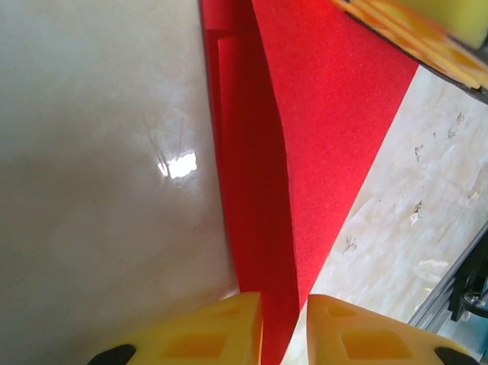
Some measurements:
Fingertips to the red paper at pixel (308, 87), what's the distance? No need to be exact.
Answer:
2 in
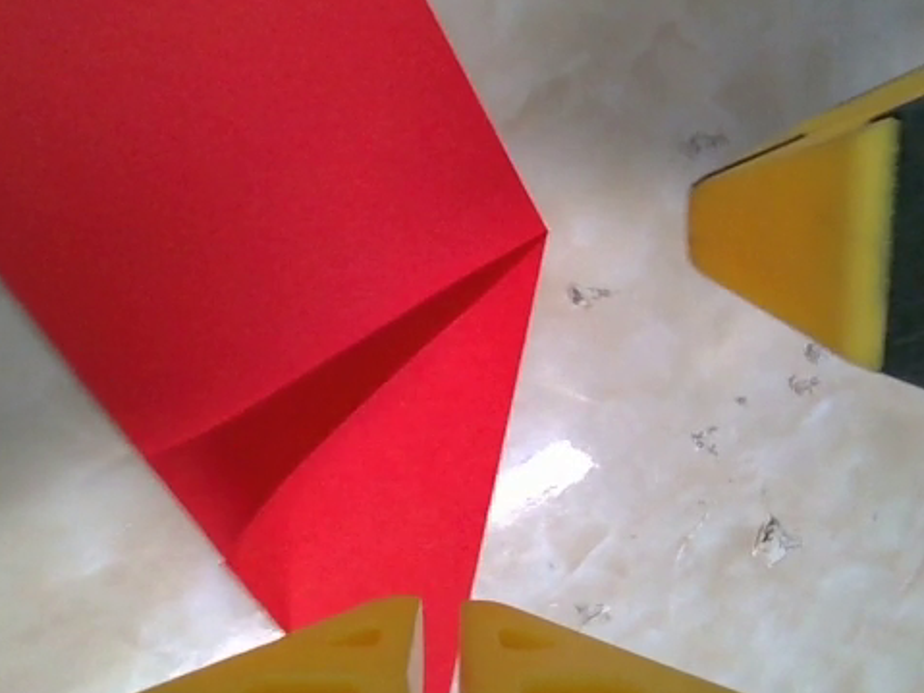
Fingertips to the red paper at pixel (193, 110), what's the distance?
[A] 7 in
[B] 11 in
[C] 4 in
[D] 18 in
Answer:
C
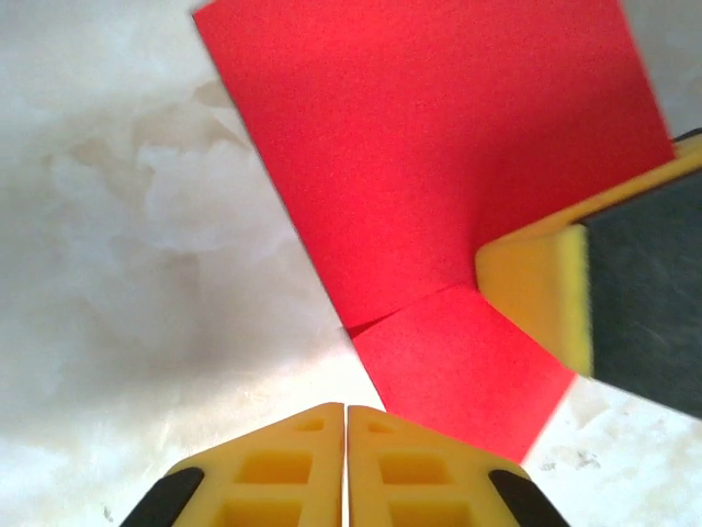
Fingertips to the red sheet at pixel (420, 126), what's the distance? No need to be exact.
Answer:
3 in
